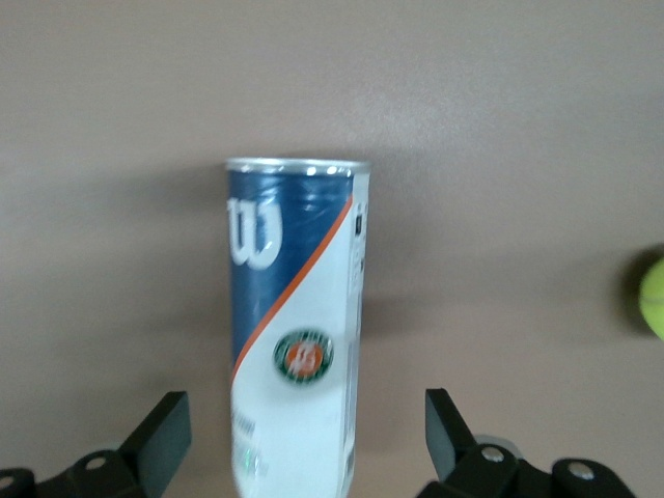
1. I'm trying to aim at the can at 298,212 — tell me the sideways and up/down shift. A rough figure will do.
left by 1 cm and up by 7 cm
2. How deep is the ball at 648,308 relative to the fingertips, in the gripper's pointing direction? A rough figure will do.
7 cm
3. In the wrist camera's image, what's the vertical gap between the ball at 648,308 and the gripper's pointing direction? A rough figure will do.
up by 2 cm
